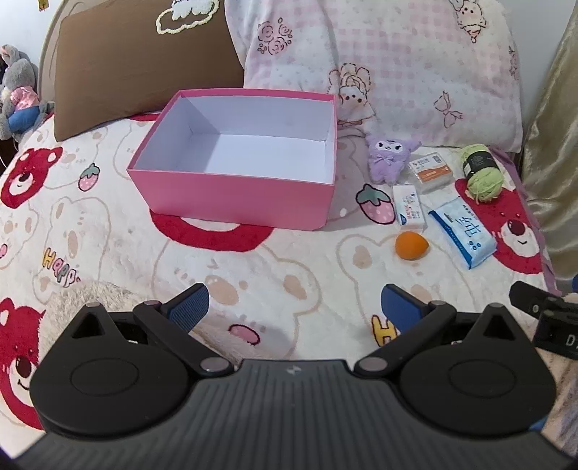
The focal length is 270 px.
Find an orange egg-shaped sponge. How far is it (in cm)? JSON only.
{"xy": [411, 245], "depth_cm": 36.0}
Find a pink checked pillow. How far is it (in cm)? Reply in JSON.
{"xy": [397, 62], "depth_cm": 42.4}
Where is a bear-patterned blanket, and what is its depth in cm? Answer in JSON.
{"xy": [108, 235], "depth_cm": 38.0}
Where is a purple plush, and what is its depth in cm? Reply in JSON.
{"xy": [388, 157], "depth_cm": 43.8}
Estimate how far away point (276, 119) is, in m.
0.47
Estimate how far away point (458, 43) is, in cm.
37.7
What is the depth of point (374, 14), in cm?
37.9
